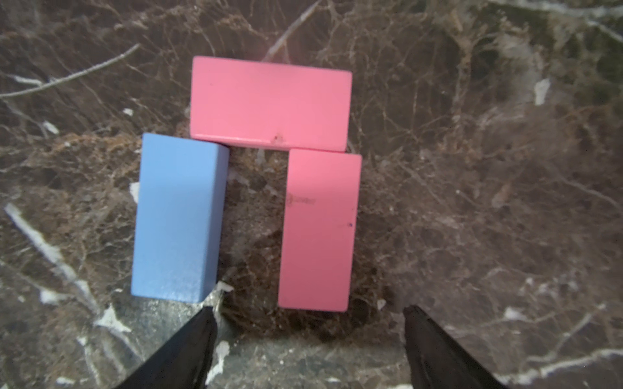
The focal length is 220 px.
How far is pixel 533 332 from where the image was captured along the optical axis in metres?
0.110

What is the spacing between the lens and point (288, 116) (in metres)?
0.084

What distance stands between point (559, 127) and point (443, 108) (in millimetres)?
57

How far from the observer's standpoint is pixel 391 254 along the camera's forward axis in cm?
10.5

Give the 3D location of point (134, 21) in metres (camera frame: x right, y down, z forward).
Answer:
(-0.075, -0.070, 0.094)

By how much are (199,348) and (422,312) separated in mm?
87

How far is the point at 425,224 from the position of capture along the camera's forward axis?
0.104m

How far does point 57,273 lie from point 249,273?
3.45 inches

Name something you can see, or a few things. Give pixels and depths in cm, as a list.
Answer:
- blue block [176,215]: 8.5 cm
- pink block [270,102]: 8.3 cm

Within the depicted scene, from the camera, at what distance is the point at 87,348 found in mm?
103

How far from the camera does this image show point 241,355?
0.105 m

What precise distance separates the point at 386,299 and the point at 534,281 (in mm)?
75

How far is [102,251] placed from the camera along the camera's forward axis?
10.0cm

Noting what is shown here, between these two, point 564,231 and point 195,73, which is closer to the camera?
point 195,73

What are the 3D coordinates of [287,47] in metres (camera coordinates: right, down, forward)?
(-0.009, -0.061, 0.097)

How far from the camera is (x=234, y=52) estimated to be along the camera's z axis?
0.315 ft

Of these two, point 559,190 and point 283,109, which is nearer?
point 283,109
